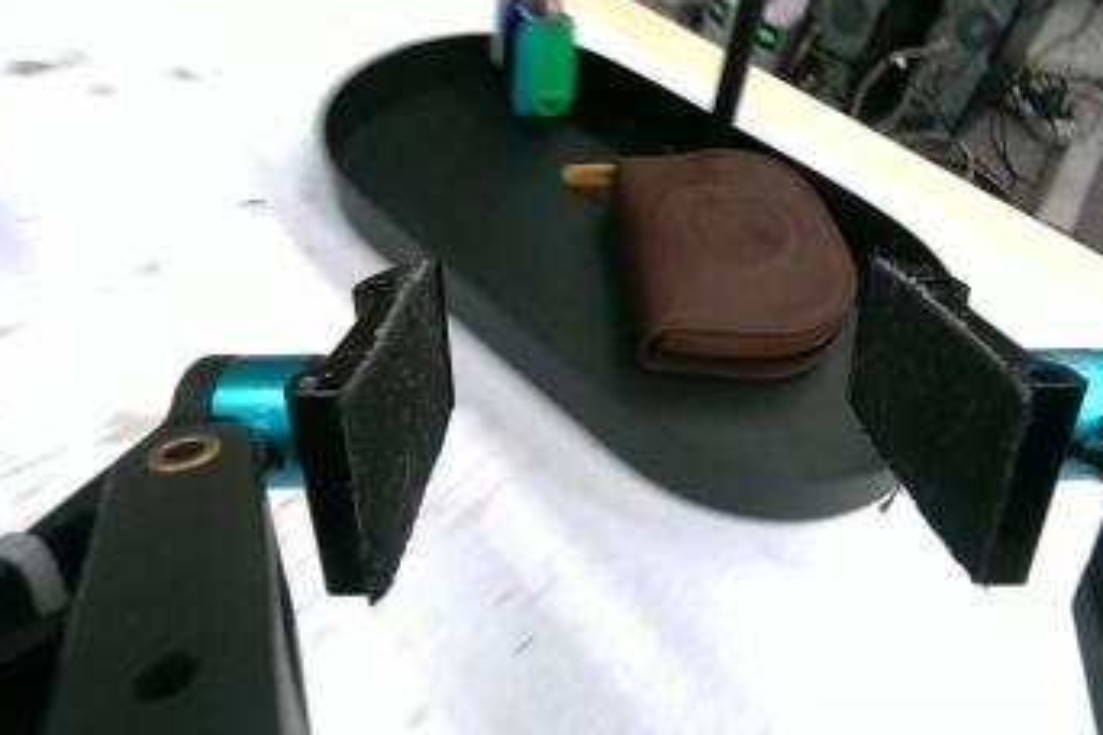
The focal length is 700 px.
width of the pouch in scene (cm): 8.6
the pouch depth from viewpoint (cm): 26.3
